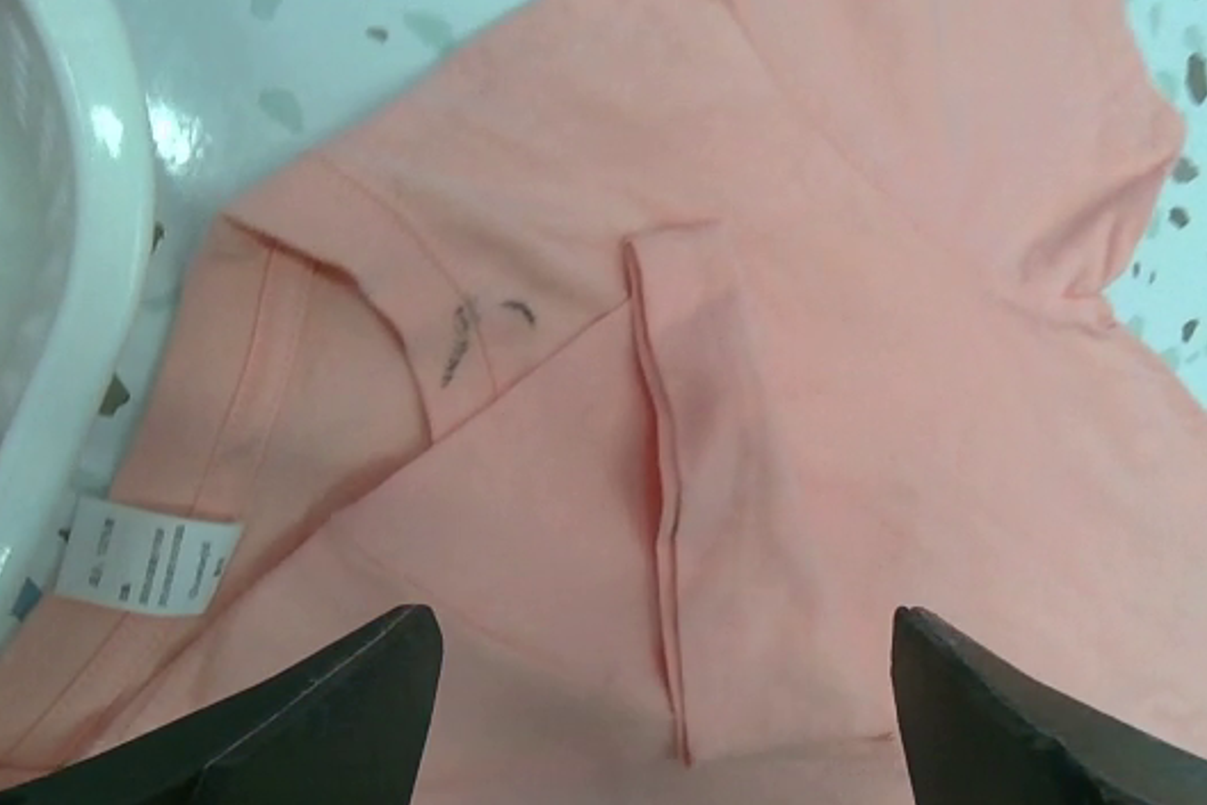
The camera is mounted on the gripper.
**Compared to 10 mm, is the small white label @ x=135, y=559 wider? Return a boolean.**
True

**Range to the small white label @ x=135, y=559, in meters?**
0.212

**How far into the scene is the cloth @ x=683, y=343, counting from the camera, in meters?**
0.283

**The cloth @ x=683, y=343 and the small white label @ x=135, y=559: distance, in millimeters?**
160

